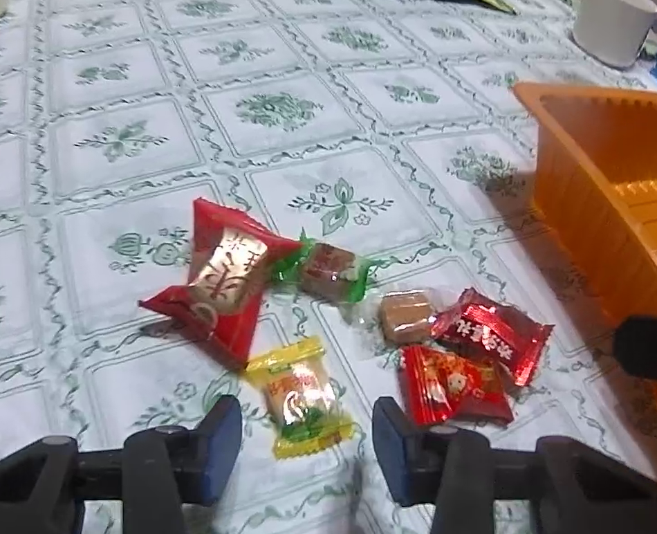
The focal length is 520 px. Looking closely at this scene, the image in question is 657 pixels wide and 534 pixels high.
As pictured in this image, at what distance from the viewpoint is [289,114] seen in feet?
1.015

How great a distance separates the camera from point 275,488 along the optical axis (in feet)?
0.562

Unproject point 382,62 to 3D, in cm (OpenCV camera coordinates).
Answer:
(4.2, -15.7, 37.2)

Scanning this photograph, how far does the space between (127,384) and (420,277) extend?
0.460 feet

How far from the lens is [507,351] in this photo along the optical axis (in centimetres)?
20.8

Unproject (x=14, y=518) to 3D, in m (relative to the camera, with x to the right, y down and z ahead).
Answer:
(-0.045, 0.036, 0.058)

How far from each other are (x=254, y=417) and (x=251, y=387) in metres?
0.013

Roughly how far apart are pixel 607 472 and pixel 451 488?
0.029 m

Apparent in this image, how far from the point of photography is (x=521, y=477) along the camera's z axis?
3.51 inches

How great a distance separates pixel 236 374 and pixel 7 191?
0.553 feet

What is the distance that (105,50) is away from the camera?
34.0 centimetres

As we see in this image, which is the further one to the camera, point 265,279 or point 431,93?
point 431,93

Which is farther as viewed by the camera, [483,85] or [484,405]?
[483,85]

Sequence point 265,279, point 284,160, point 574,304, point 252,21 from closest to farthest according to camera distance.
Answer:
point 265,279 → point 574,304 → point 284,160 → point 252,21

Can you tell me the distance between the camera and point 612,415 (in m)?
0.207

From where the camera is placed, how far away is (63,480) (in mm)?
74

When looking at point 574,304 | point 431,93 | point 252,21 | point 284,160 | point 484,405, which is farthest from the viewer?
point 252,21

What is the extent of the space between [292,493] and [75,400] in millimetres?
91

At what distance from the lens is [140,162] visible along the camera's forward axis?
0.871 feet

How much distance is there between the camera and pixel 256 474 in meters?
0.174

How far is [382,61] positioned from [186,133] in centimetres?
17.2

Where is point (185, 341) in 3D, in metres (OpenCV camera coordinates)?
(-0.058, 0.030, 0.203)

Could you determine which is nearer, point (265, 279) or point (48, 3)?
point (265, 279)
